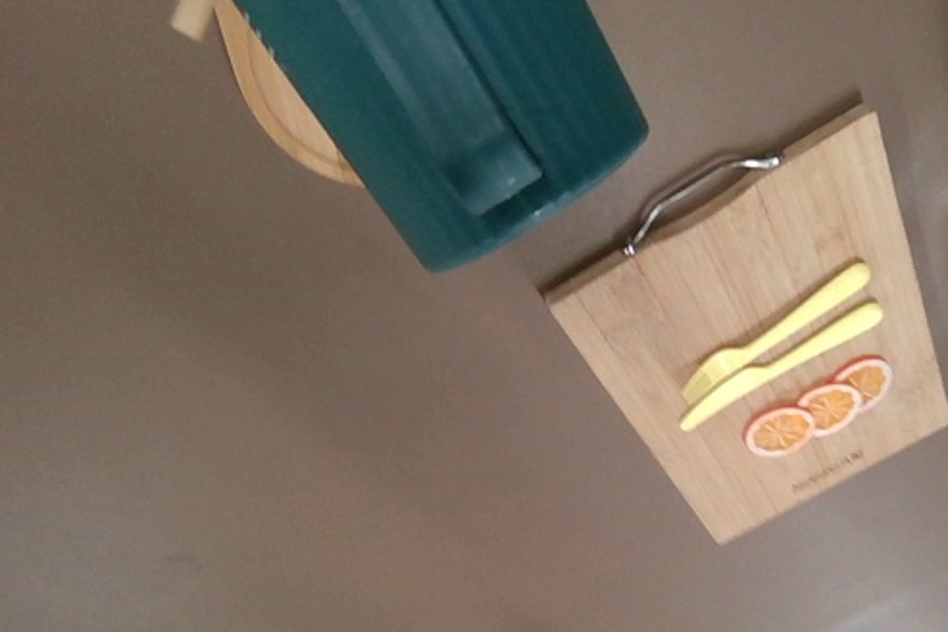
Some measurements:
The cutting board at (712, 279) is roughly 23.5 centimeters across.
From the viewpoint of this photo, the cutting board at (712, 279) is 51.0 centimeters away.
